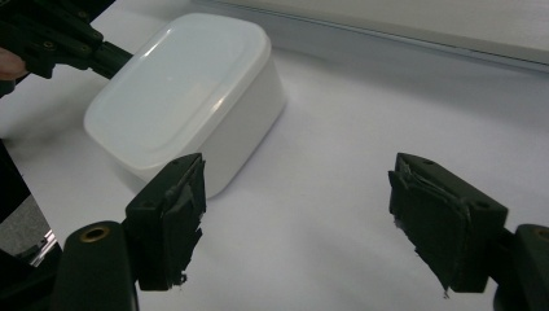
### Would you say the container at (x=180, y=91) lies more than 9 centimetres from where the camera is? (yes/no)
yes

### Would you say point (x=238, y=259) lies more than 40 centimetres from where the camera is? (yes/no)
no

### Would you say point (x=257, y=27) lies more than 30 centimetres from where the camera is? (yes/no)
no

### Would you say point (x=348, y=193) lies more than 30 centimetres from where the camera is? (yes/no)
no

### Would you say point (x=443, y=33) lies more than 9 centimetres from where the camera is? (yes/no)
yes

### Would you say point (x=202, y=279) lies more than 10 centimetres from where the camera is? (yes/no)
yes

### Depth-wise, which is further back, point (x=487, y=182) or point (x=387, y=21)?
point (x=387, y=21)

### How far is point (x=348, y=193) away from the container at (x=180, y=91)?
approximately 12.6 centimetres

